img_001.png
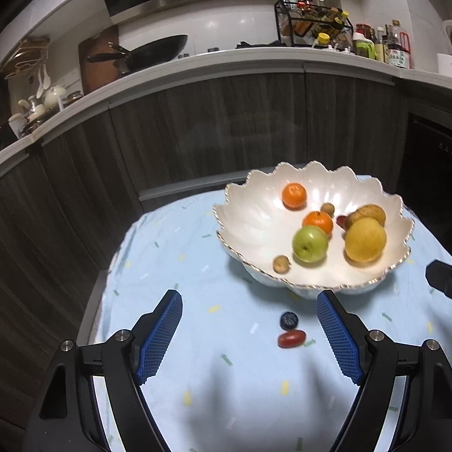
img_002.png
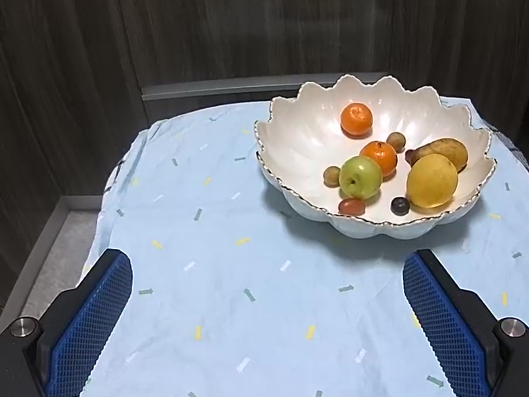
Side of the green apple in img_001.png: right.
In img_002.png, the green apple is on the right.
